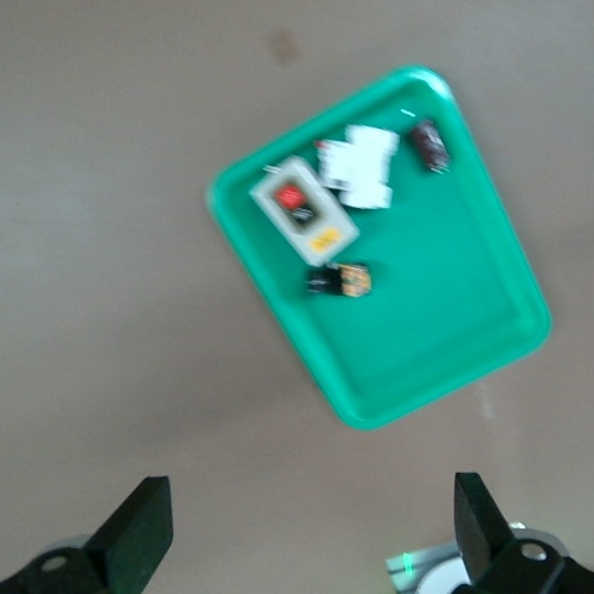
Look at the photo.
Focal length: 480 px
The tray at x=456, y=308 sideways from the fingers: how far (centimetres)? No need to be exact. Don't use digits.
right fourteen centimetres
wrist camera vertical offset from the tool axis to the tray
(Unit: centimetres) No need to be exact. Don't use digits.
up two centimetres
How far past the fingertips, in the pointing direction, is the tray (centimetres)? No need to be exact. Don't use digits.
thirty-nine centimetres
